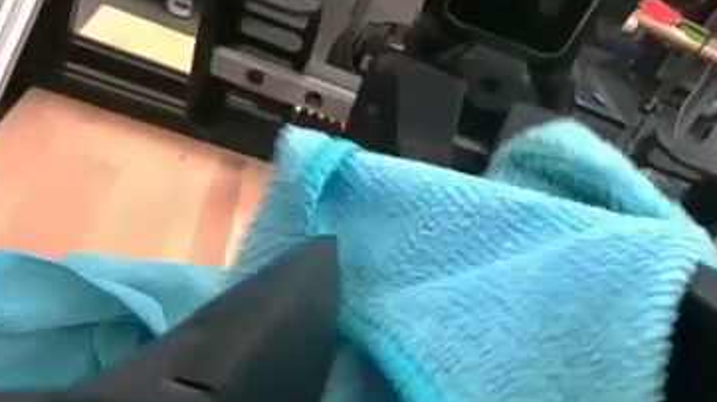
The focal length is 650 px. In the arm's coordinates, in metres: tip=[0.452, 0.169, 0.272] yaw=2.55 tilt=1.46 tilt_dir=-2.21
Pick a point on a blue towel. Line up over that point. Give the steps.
Blue towel: at (519, 268)
Going straight down, the gripper lands: below the image
Gap right in the image ≈ 0.000 m
Gap up in the image ≈ -0.013 m (measured in the arm's xy plane; from this camera angle, the point appears above the landing spot)
Image right, in the arm's axes = (cos(yaw), sin(yaw)) = (cos(2.55), sin(2.55)) = (-0.830, 0.558)
Image up, in the arm's axes = (-sin(yaw), cos(yaw)) = (-0.558, -0.830)
Move = gap right × image right + gap up × image up = 0.000 × (-0.830, 0.558) + (-0.013) × (-0.558, -0.830) = (0.007, 0.011) m
New position = tip + move = (0.452, 0.169) + (0.007, 0.011) = (0.459, 0.180) m
Length of the move = √(0.007² + 0.011²) = 0.013 m
Lined up to begin with (within 0.02 m)? 0.013 < 0.02, so yes
